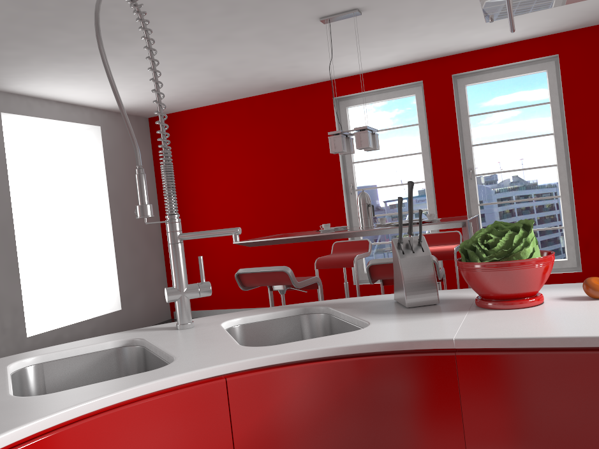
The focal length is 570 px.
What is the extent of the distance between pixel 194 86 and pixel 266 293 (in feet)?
8.29

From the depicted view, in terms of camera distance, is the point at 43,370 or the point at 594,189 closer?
the point at 43,370

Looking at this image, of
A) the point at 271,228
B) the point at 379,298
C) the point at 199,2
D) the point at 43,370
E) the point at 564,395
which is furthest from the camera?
the point at 271,228

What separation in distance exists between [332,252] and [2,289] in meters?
3.00

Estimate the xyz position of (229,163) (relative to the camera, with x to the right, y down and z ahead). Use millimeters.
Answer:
(-841, -737, 6839)

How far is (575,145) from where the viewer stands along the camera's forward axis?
5389 mm

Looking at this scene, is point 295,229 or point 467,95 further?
point 295,229

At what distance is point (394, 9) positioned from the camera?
4217 mm

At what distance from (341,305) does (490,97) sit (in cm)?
477

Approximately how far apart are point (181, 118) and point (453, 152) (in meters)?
3.35

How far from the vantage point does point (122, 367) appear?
4.89 ft

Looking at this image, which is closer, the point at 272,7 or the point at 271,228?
the point at 272,7

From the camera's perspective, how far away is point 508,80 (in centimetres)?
570

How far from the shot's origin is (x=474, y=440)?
3.62ft

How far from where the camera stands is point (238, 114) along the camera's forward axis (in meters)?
6.76

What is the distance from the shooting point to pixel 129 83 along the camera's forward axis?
18.0ft

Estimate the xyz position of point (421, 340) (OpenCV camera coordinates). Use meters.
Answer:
(0.24, 0.23, 1.13)

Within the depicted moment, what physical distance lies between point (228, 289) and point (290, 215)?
4.07ft

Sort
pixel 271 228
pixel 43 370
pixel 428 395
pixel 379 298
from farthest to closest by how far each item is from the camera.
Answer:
pixel 271 228 → pixel 379 298 → pixel 43 370 → pixel 428 395

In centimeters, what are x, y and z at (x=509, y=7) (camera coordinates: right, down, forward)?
(49, -50, 131)

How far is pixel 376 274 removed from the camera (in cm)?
323

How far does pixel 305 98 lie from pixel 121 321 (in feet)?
10.8

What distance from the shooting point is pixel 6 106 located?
17.4 ft
